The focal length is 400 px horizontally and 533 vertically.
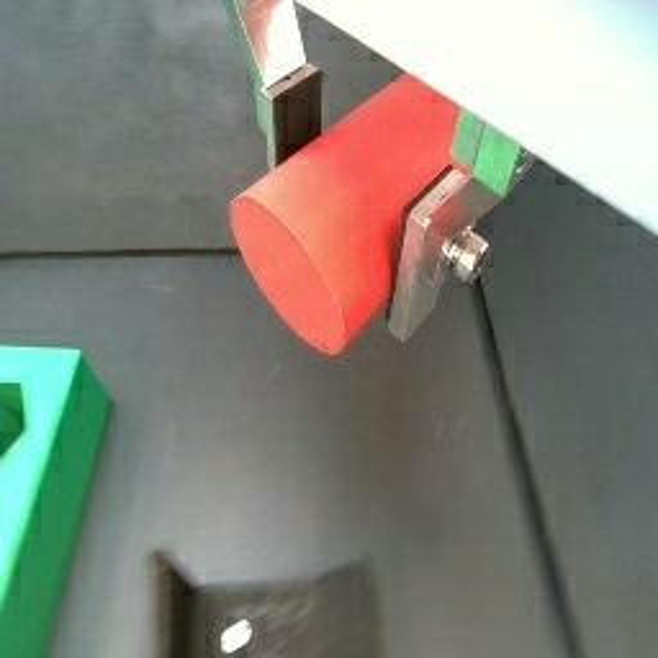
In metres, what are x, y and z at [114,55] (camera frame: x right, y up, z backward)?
(-0.169, 0.170, -0.326)

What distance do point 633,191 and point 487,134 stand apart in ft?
0.133

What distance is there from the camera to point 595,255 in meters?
0.284

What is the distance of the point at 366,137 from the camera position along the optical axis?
0.134 m

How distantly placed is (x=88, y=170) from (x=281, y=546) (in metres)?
0.284

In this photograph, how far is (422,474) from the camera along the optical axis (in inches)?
10.94

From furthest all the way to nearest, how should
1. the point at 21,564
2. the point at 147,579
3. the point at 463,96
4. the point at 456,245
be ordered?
1. the point at 147,579
2. the point at 21,564
3. the point at 456,245
4. the point at 463,96

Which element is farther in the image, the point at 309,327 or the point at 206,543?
the point at 206,543

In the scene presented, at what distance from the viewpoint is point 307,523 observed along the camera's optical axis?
263mm

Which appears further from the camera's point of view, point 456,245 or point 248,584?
point 248,584

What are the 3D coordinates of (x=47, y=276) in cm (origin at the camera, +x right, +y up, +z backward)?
(-24.0, 3.7, -35.0)

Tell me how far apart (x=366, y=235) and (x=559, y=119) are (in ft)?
0.204

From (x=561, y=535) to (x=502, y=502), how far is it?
0.118 feet

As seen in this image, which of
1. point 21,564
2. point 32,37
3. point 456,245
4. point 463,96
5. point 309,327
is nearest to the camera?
point 463,96

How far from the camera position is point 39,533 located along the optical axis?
223 millimetres

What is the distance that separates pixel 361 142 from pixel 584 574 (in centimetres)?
23.2

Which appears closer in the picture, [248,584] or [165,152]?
[248,584]

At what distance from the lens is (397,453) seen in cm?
28.4

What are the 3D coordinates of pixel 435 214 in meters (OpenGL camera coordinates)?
(0.030, 0.023, -0.106)

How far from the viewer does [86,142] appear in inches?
13.31

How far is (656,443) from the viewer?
229 millimetres

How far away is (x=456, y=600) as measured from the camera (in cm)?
24.3

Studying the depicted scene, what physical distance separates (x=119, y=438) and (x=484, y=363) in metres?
0.278
